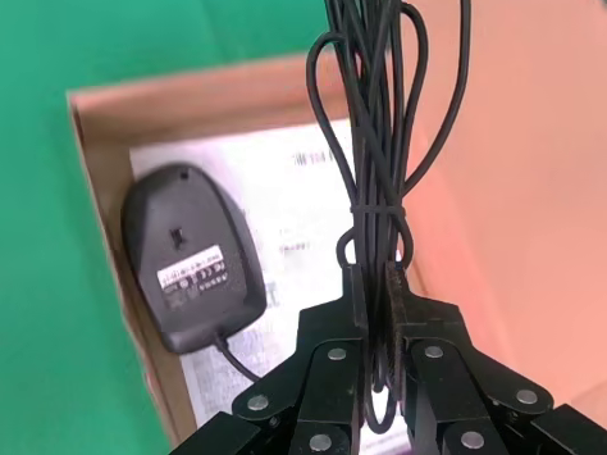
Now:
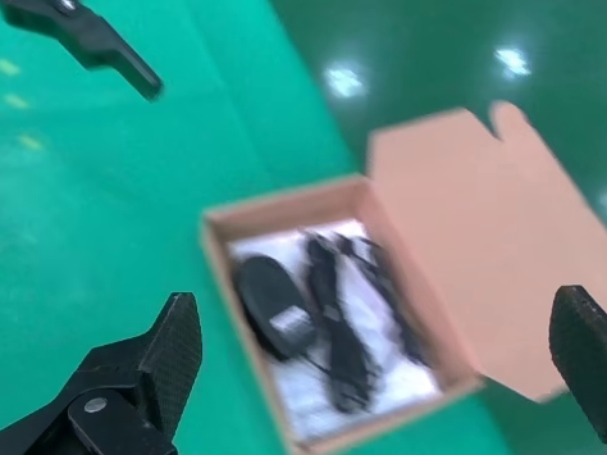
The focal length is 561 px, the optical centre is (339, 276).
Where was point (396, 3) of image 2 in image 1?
out of view
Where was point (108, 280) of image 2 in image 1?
out of view
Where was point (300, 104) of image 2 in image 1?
out of view
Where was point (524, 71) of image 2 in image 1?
out of view
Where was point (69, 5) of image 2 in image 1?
out of view
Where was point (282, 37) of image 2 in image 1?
out of view
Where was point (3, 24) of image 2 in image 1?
out of view
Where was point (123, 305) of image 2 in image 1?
out of view
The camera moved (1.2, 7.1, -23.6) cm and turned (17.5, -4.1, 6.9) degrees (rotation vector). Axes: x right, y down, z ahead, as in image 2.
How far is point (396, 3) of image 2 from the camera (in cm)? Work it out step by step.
Same point in image 1: out of view, so can't triangulate
Estimated depth ≈ 84.9 cm
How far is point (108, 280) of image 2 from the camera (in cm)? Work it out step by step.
Same point in image 1: out of view, so can't triangulate
Estimated depth ≈ 51.3 cm
